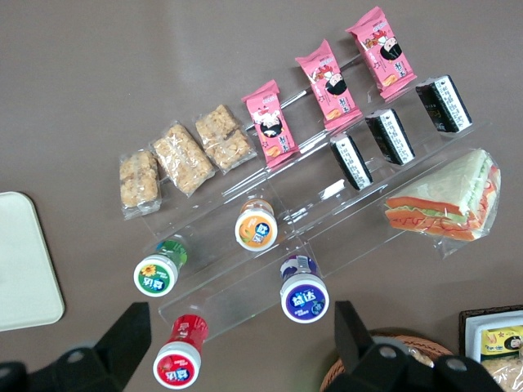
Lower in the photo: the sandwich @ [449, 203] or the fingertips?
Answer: The fingertips are lower in the photo.
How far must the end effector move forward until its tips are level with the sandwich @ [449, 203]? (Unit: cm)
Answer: 17.7 cm along the approach axis.
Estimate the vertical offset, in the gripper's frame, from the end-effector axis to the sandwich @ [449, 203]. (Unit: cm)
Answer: The gripper should go 2.3 cm up.
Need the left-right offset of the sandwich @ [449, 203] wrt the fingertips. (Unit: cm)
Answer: Roughly 20.2 cm right.
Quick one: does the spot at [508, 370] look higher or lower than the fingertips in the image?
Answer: In the image, the spot at [508, 370] appears lower than the fingertips.
